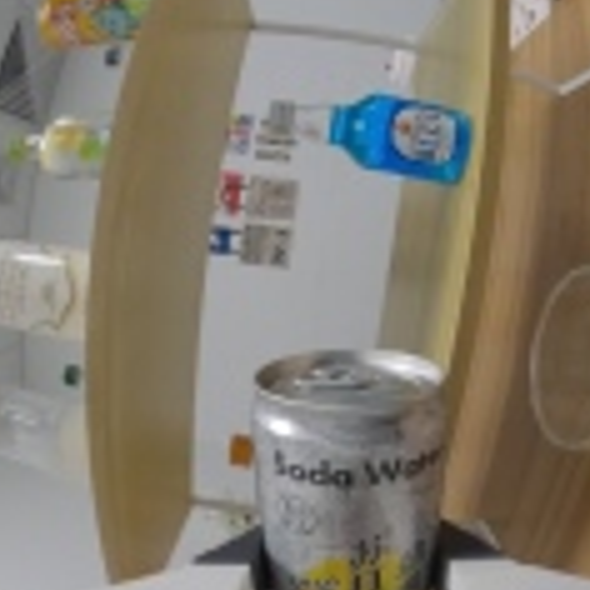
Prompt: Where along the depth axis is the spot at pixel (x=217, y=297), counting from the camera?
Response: approx. 2.06 metres

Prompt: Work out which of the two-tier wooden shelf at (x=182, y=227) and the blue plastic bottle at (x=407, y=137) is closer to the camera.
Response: the blue plastic bottle

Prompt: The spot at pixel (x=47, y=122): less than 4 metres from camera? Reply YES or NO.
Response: YES

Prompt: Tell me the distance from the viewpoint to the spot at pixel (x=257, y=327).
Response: approx. 2.07 metres

